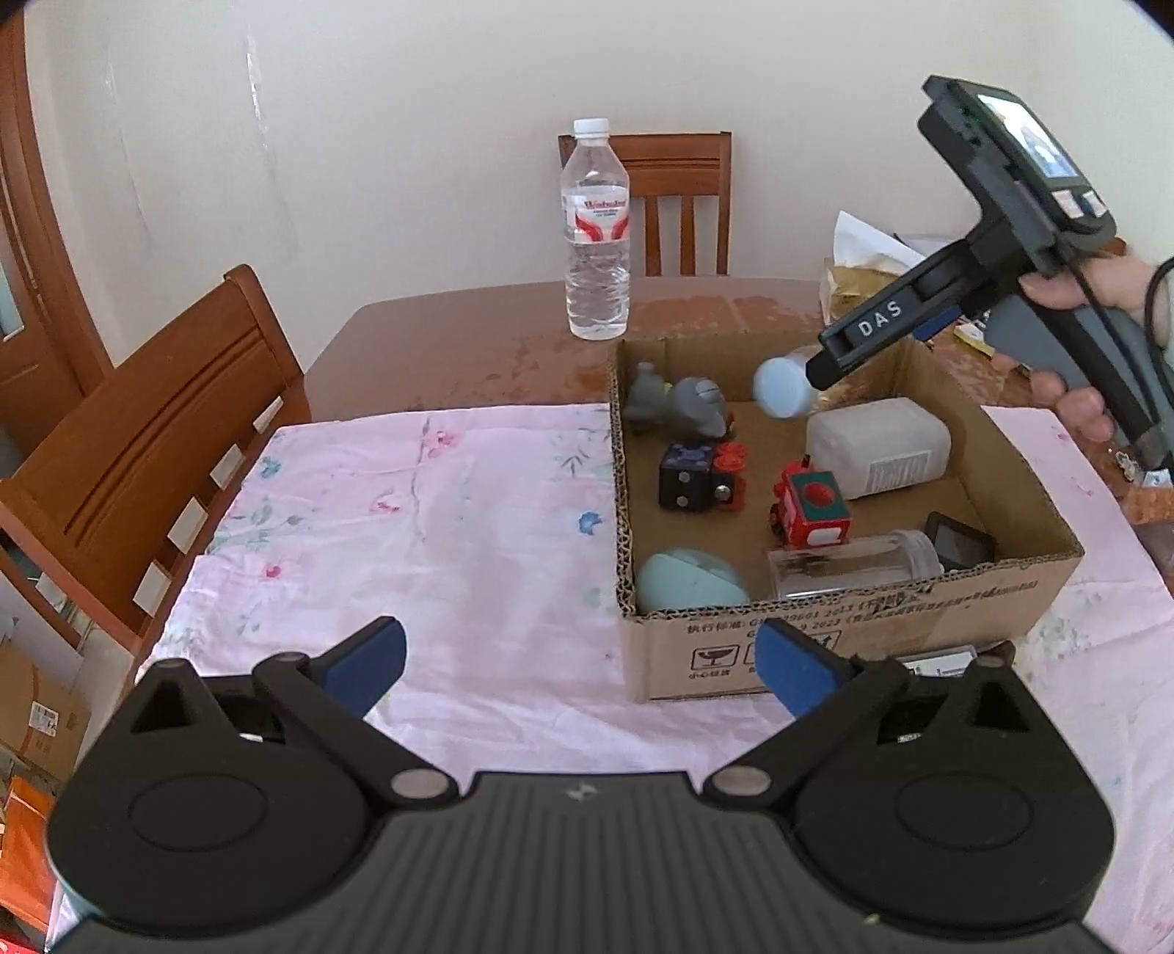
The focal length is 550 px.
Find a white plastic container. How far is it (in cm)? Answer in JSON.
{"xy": [878, 445], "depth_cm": 30.0}
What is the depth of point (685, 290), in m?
0.62
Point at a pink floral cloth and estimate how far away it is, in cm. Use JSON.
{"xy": [467, 525], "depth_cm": 35.3}
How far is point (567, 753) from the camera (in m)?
0.24
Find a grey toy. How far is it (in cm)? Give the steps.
Location: (646, 405)
Endpoints: (638, 432), (655, 372)
Size in pixels = √((655 − 638)² + (432 − 372)²) = 62 px
True size ≈ 4.4 cm
Depth = focal length × true size / size in pixels = 550 × 4.4 / 62 = 39.0 cm
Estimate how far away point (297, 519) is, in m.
0.37
